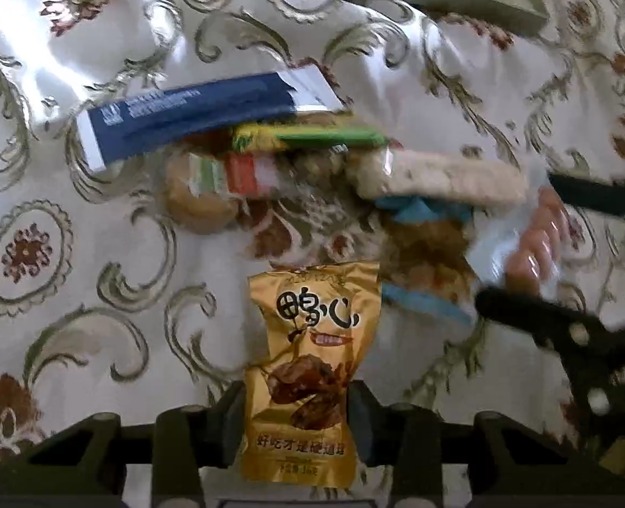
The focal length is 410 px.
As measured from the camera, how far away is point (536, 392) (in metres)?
0.218

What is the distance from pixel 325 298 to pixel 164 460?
0.356 ft

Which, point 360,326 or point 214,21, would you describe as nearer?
point 360,326

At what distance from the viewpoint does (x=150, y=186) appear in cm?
23.1

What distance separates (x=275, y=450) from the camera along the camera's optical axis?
139 mm

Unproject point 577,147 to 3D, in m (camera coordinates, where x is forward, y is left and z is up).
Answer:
(0.329, -0.263, 0.112)

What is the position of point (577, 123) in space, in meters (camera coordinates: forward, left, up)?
(0.336, -0.274, 0.142)

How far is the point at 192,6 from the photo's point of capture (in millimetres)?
245

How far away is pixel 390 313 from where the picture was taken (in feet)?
0.758

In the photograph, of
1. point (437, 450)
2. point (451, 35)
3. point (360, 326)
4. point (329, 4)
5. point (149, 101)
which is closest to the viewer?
point (437, 450)

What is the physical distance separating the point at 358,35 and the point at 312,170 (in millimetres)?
113

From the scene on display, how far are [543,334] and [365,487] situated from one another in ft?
0.403

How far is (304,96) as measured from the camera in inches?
10.49

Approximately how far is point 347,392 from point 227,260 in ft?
0.391

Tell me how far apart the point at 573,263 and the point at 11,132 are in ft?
1.387

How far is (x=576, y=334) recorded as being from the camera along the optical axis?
0.120m

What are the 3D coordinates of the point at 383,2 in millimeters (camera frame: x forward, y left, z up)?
(290, -61, 214)

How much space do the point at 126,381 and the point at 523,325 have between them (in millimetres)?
183

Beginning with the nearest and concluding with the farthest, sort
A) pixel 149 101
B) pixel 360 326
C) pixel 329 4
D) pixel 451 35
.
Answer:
pixel 360 326
pixel 149 101
pixel 329 4
pixel 451 35

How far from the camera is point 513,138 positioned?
0.331 metres

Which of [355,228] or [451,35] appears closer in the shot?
[355,228]

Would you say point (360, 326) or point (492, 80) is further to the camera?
point (492, 80)

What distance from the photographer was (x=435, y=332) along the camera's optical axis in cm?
23.2
